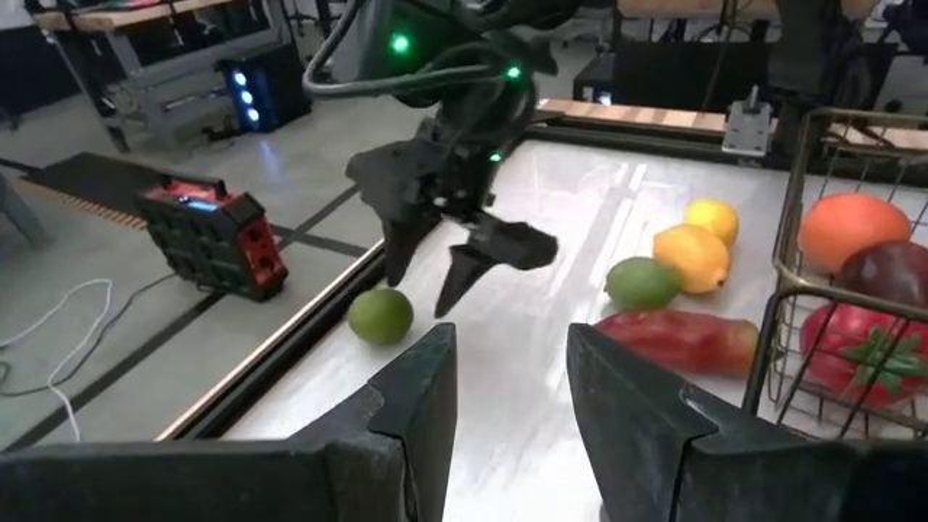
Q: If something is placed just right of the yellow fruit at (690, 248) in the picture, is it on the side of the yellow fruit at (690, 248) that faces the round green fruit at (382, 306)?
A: no
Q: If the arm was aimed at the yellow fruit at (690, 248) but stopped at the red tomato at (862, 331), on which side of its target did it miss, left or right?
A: right
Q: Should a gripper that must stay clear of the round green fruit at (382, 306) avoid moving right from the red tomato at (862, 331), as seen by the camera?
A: no
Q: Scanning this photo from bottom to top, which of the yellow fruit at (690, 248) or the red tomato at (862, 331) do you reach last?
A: the yellow fruit
